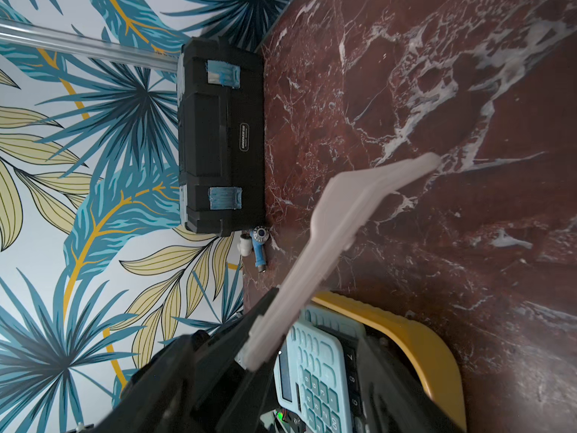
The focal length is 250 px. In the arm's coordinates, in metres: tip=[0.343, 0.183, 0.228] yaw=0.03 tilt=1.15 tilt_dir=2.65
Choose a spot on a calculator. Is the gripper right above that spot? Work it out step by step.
Calculator: at (315, 363)
Going straight down, the gripper lands at: (528, 281)
Error right in the image ≈ -0.161 m
Error up in the image ≈ -0.120 m
Image right, in the arm's axes = (cos(yaw), sin(yaw)) = (cos(0.03), sin(0.03)) = (1.000, 0.030)
Image up, in the arm's axes = (-sin(yaw), cos(yaw)) = (-0.030, 1.000)
Move = error right * image right + error up * image up = -0.161 * (1.000, 0.030) + (-0.120) * (-0.030, 1.000) = (-0.157, -0.125) m
Goal = tip + move = (0.343, 0.183) + (-0.157, -0.125) = (0.186, 0.058) m
Length of the move = sqrt((-0.157)^2 + (-0.125)^2) = 0.201 m
Lined up (within 0.02 m)? 0.201 >= 0.02, so no
